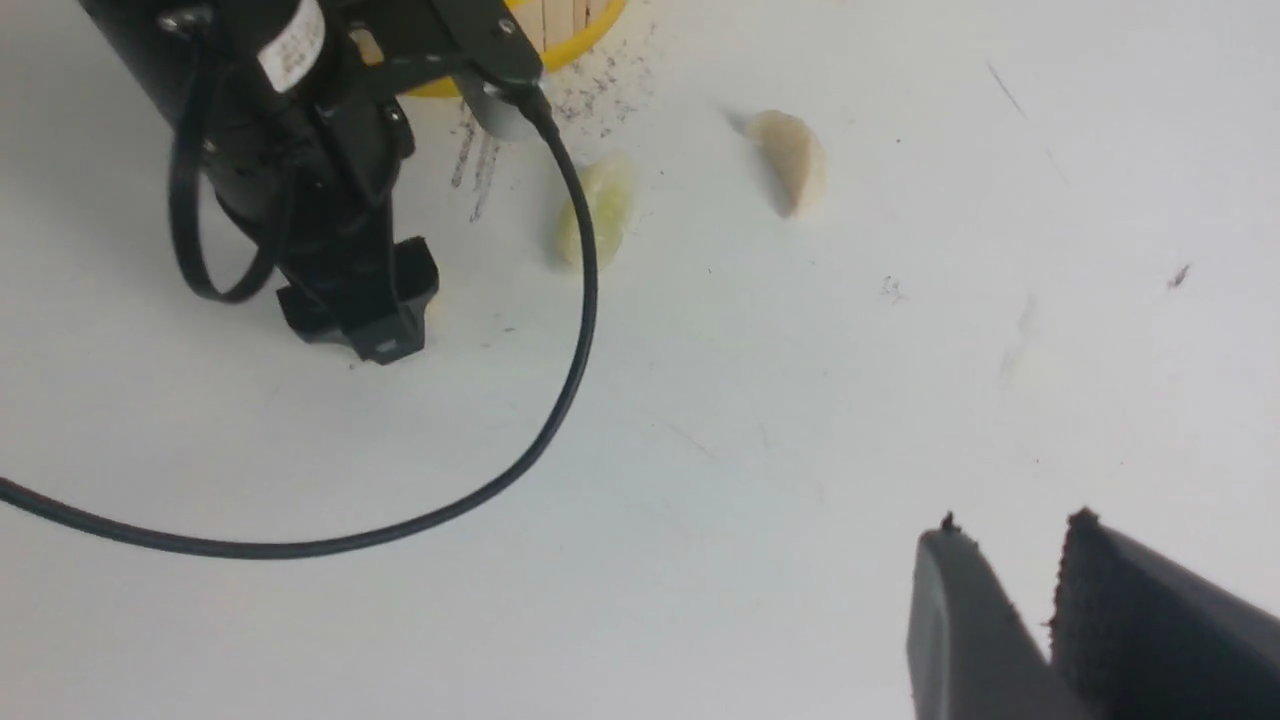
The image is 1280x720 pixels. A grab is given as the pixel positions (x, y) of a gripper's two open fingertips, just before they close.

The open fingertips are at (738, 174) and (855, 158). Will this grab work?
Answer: Yes

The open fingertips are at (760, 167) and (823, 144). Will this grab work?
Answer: Yes

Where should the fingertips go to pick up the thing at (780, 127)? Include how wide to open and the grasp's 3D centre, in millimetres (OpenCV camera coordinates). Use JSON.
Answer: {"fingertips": [[745, 179], [838, 137]], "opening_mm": 58, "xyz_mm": [68, -112, 464]}

